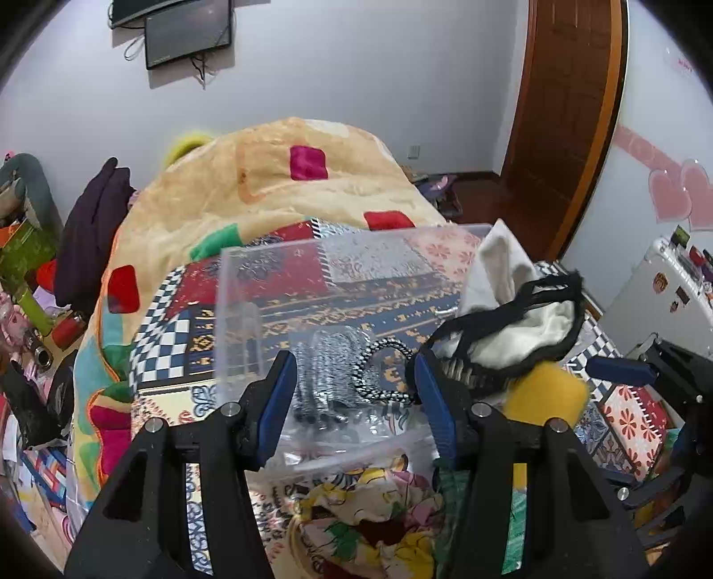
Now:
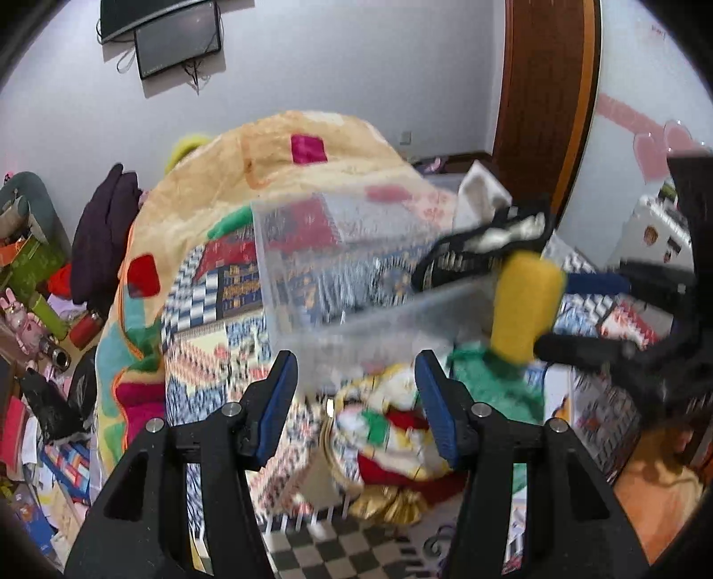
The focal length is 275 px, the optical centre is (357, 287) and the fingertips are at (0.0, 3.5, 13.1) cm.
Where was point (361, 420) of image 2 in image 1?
[329, 533]
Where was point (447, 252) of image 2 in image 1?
[453, 358]
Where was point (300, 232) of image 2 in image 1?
[287, 267]
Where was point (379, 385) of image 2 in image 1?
[353, 497]
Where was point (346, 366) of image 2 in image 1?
[320, 467]
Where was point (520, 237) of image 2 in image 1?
[545, 343]
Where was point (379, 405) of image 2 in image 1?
[349, 519]
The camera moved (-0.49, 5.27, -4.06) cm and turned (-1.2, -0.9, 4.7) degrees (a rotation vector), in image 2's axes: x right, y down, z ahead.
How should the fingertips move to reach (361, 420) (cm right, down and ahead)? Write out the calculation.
Match in image 1: (329, 533)
Lens distortion: too large to triangulate
Depth ~ 14.5 cm
Right of the camera ~ 0.2 cm
Down from the camera ~ 7.6 cm
Offset = (right, down, depth) - fingertips = (0.2, 7.6, 14.5) - (0.0, 3.5, 13.1) = (0.2, 4.1, 1.4) cm
If I closed now, would that point be between the fingertips? no
